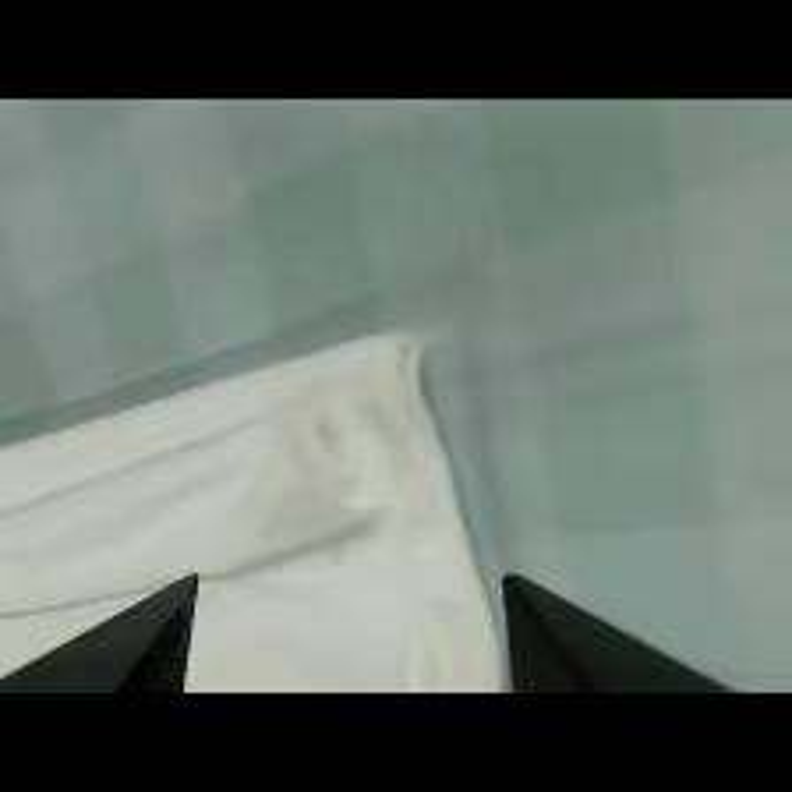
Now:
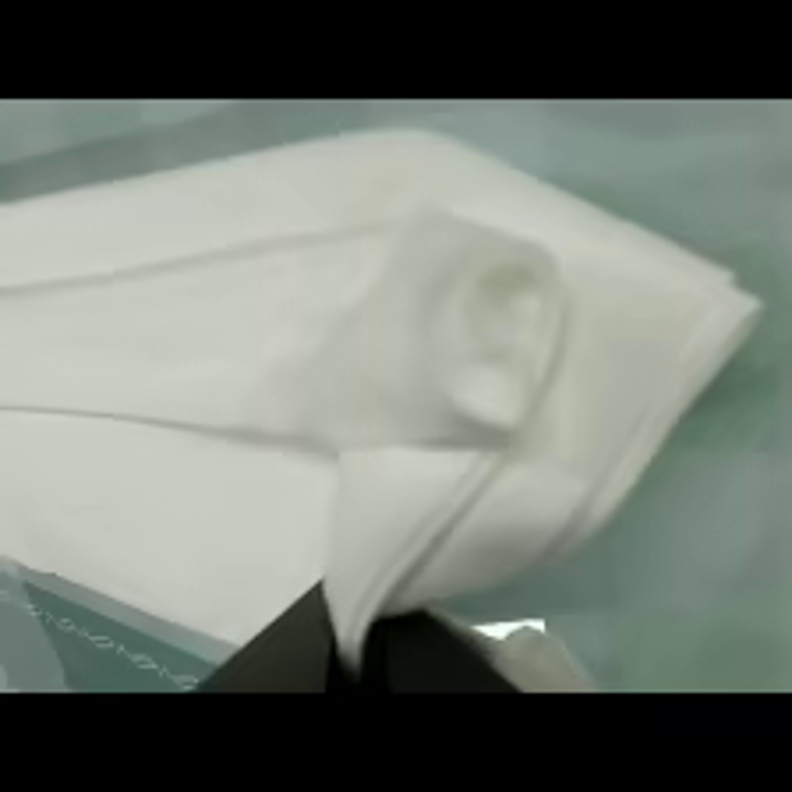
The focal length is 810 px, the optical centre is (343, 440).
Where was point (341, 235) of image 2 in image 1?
[199, 430]
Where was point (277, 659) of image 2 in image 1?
on the gripper
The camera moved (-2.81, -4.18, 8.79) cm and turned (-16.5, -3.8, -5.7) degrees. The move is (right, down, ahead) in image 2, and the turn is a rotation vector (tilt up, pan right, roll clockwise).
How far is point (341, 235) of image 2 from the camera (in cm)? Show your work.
Same point in image 1: (199, 430)
Lens distortion: small
Corrected for the turn = (199, 430) rotated by (16.5, 3.8, 5.7) degrees = (262, 178)
Disparity in x = 262 - 341 = -79 px
Pixels from centre = 262 - 343 = -81 px
Depth = (focal length * move right - pixels from centre * move ahead) / disparity = (810 * (-2.81) - (-81) * 8.79) / (-79) = (-2276.1 - (-711.99)) / (-79) = -1564.11 / (-79) = 19.8 cm
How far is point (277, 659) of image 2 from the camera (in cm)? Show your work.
Same point in image 1: it moves with the camera, so can't triangulate
Estimated depth: about 14.2 cm
